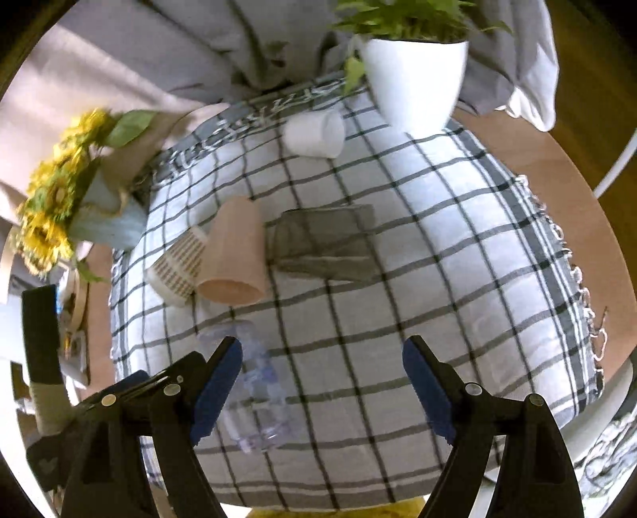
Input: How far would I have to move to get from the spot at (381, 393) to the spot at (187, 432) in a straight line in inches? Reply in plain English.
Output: Roughly 7.6 in in a straight line.
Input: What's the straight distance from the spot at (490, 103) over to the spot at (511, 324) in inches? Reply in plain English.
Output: Estimated: 13.4 in.
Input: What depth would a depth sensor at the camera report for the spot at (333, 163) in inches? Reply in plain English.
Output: That's 12.1 in.
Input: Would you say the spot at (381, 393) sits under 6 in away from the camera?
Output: no
